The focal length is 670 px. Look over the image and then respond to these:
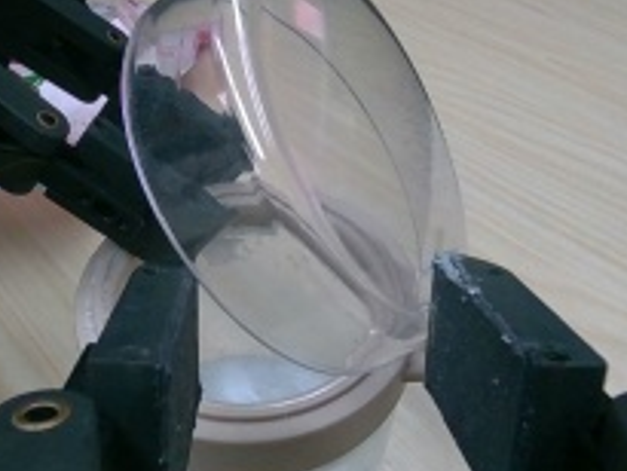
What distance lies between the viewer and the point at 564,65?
0.430 metres

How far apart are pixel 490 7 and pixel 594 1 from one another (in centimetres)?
7.9

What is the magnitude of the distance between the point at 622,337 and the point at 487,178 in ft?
0.342

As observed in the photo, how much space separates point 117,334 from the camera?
74mm

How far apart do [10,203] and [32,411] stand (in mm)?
274

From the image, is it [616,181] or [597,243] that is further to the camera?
[616,181]

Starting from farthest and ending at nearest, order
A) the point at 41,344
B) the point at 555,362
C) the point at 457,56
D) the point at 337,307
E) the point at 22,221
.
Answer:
the point at 457,56 → the point at 22,221 → the point at 41,344 → the point at 337,307 → the point at 555,362

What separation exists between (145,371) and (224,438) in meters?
0.072

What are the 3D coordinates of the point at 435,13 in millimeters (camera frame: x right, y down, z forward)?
(84, -154, 478)

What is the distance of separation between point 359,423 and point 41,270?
186 millimetres

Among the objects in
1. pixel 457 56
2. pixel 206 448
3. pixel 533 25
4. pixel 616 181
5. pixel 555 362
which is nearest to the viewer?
pixel 555 362

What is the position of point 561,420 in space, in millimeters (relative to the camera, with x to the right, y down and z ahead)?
(26, 20, 73)

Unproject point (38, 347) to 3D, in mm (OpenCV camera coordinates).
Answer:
(-107, 44, 250)

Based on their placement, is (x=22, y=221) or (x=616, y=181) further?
(x=616, y=181)

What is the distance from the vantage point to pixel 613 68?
430mm

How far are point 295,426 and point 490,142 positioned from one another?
0.263 m

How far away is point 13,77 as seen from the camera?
0.454 feet

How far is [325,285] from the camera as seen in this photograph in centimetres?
9.8

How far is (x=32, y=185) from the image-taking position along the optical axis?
0.474ft

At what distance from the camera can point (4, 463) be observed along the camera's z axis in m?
0.057

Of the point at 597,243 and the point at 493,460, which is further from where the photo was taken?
the point at 597,243

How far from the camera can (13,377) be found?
0.783 feet

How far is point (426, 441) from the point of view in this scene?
231 mm
